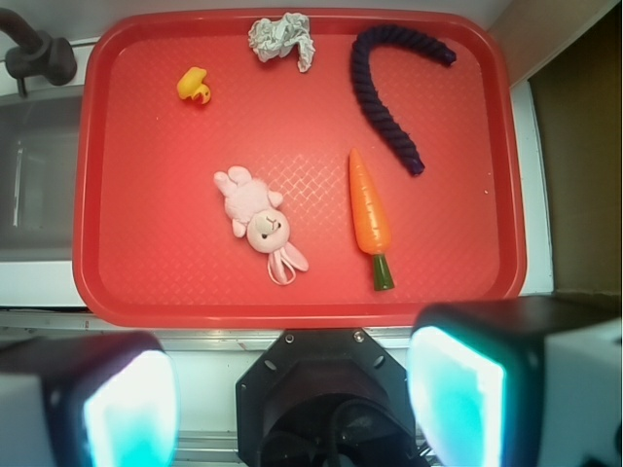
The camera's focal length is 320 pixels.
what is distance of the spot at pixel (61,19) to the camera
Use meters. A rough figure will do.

0.29 m, roughly.

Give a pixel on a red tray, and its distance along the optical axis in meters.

(147,253), 0.29 m

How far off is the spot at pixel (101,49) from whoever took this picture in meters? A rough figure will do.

It's 0.30 m away.

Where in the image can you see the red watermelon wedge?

I can't find the red watermelon wedge in this picture.

